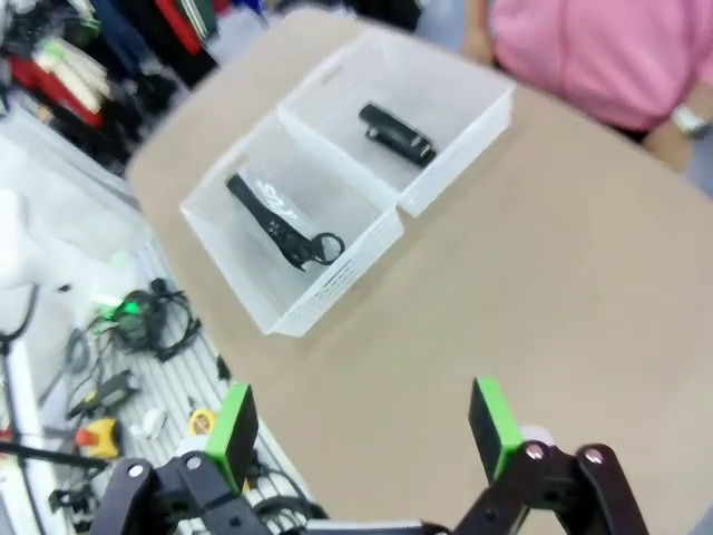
### Let me know the depth of the point at (573, 492). Use meters. Answer in JSON.
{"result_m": 0.084}

### Which one is closer to the lens, the point at (439, 313) or the point at (342, 44), in this image? Answer in JSON.
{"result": "point at (439, 313)"}

### In this photo, does the point at (322, 314) lie less than 0.2 meters from the point the shot was taken from? Answer in JSON.
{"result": false}

### Roughly how far is the point at (439, 313) from the point at (300, 156) in the actual scene? Use meters. Answer in JSON.
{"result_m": 0.345}

### Which of the point at (300, 156) or the point at (460, 411) is the shorter distance from the camera? Answer in JSON.
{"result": "point at (460, 411)"}

### how far away is the point at (594, 385) from the camera in this shot
Use meters. Answer in JSON.
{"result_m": 0.358}

### Distance, the point at (460, 411) to the point at (342, 44)? Use meters. Answer in JSON.
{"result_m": 0.694}

